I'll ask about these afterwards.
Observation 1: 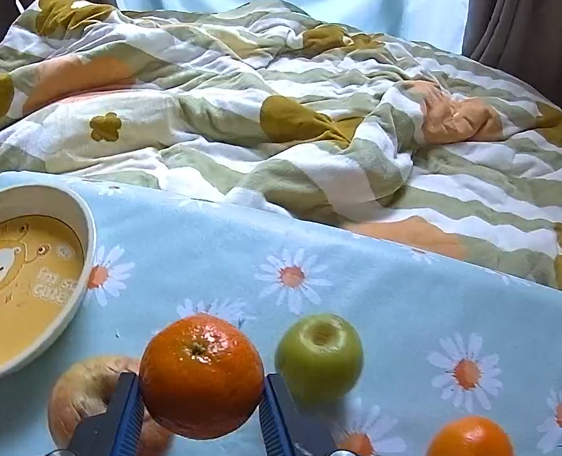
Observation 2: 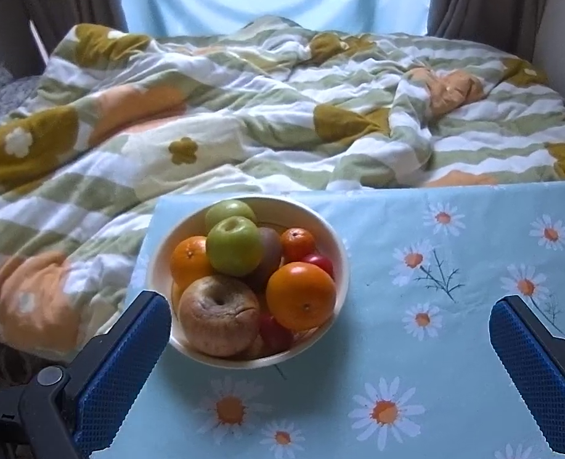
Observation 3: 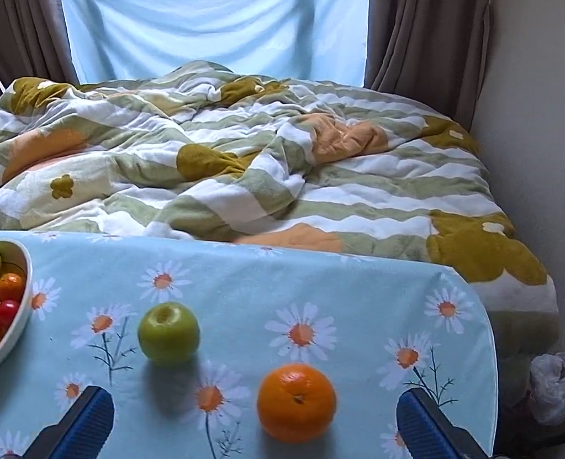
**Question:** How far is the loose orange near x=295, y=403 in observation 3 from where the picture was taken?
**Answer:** 20.3 cm

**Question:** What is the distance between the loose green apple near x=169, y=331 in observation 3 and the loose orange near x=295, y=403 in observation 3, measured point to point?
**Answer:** 10.7 cm

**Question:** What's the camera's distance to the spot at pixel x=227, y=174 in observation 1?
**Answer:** 62.8 cm

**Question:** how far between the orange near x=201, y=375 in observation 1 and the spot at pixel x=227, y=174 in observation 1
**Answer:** 55.1 cm

